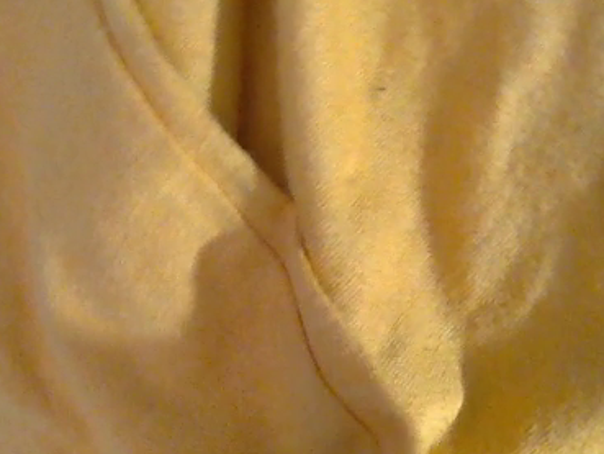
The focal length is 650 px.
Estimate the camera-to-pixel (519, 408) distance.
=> 9.3cm
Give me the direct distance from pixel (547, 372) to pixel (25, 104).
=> 10.3cm
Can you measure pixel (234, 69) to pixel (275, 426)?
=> 5.8cm
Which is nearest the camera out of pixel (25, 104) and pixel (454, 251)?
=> pixel (454, 251)
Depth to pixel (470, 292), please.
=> 9.8cm
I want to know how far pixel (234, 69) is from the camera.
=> 10.6cm
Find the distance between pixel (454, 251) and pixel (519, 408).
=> 2.6cm
